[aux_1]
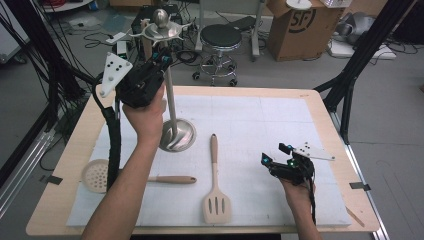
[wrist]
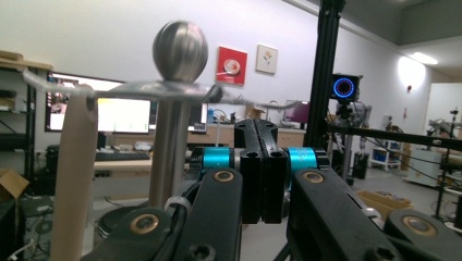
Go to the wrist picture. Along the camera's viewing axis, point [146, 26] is 270 centimeters out.
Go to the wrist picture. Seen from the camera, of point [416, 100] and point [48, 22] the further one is point [416, 100].
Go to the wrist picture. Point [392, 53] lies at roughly 518 centimeters from the camera.
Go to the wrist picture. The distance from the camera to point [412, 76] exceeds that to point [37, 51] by 329 centimeters.
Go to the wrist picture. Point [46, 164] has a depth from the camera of 233 centimeters.
